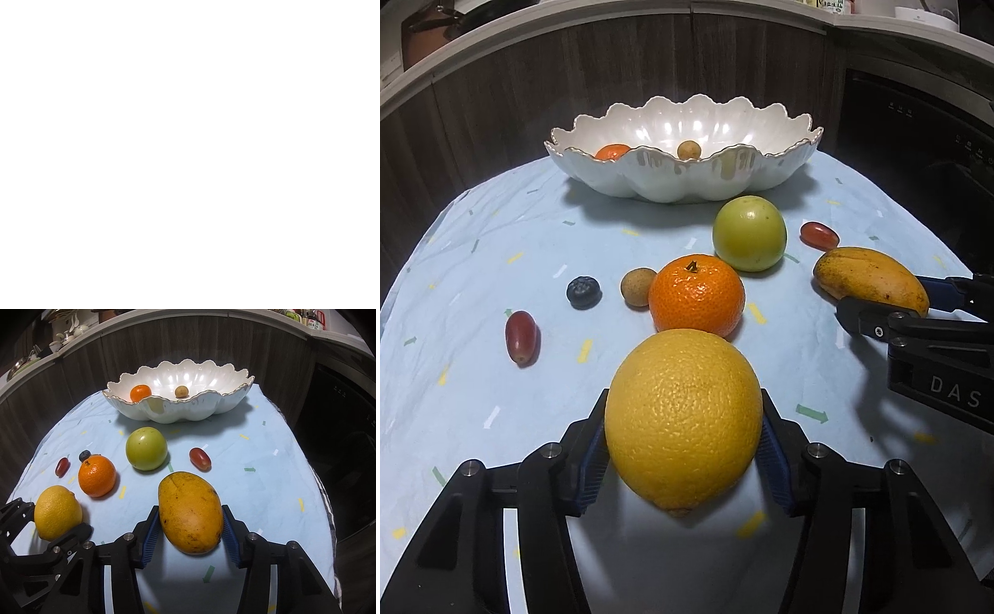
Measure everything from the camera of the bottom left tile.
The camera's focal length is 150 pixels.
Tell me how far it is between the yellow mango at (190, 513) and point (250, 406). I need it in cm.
Looks like 25 cm.

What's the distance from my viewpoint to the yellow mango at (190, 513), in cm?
Close to 9 cm.

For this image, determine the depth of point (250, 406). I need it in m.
Close to 0.25 m.

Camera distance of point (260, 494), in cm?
It's roughly 13 cm from the lens.

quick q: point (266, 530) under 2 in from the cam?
Nope.

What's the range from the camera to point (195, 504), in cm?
Roughly 10 cm.

